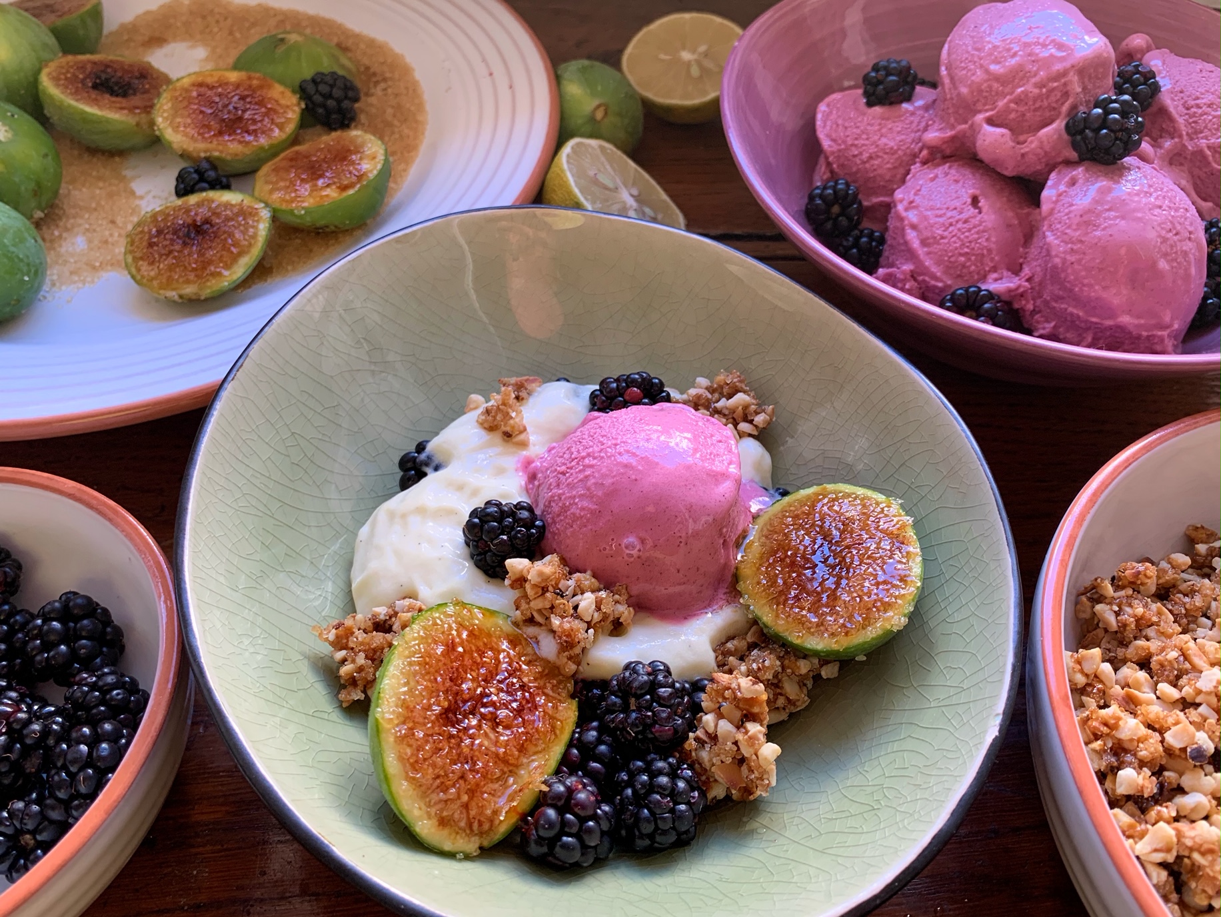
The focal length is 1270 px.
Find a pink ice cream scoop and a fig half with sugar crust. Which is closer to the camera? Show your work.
Pink ice cream scoop: at (646, 504), depth ≈ 29.8 cm
Fig half with sugar crust: at (440, 727), depth ≈ 27.0 cm
Comparison: 27.0 < 29.8
Closer: fig half with sugar crust
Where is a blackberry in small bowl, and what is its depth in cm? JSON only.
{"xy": [86, 764], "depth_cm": 26.3}
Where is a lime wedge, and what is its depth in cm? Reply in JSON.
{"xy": [607, 183], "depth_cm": 39.1}
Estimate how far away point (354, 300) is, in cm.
33.2
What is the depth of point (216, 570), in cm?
28.4
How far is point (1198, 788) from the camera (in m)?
0.258
